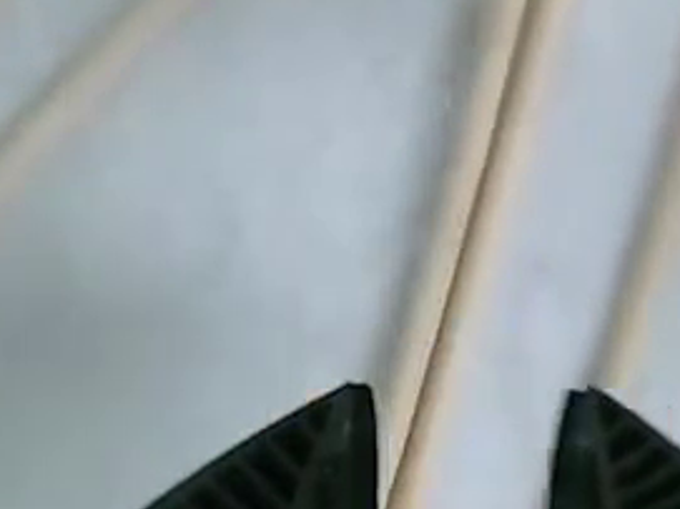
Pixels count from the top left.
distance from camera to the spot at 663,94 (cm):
17.1
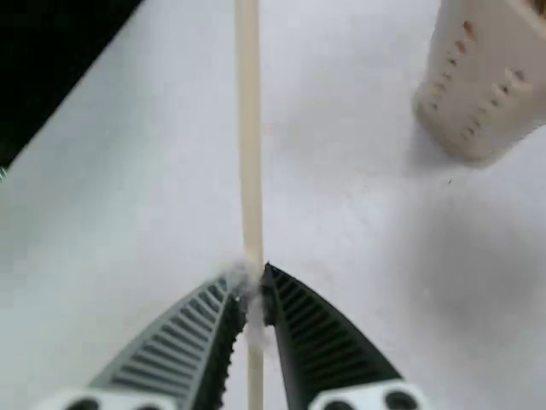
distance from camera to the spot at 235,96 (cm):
33.4
